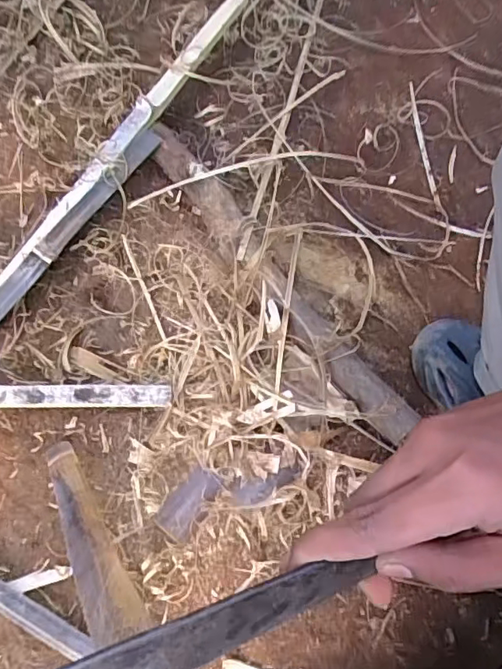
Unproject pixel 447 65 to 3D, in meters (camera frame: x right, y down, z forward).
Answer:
(0.306, -0.419, 0.830)

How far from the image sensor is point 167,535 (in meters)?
0.633

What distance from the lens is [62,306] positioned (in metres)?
0.761

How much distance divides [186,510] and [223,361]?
0.185 meters

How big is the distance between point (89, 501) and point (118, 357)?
0.955 feet

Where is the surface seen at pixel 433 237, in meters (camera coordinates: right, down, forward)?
(0.258, -0.137, 0.753)

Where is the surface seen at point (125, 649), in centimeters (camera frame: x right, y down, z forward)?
(-4.8, 12.0, 20.4)

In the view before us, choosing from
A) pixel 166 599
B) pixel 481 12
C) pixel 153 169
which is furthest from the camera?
pixel 481 12

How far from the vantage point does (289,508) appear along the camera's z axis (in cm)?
64.4

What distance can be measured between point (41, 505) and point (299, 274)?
0.447 meters

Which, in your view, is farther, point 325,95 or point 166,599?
point 325,95

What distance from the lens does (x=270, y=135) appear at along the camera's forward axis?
0.797 m

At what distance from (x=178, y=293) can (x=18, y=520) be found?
349 mm

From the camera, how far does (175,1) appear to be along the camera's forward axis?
2.936 feet

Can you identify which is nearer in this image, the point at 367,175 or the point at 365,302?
the point at 365,302

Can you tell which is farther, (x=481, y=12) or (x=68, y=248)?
(x=481, y=12)

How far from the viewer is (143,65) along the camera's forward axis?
0.863 metres

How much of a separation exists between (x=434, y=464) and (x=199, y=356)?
0.509 meters

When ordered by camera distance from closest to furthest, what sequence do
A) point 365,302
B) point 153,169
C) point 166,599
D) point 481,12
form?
point 166,599 → point 365,302 → point 153,169 → point 481,12

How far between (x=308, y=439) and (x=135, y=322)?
0.937 feet

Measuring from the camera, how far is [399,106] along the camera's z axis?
2.698ft

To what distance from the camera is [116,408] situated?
2.254ft

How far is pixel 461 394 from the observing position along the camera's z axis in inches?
24.84
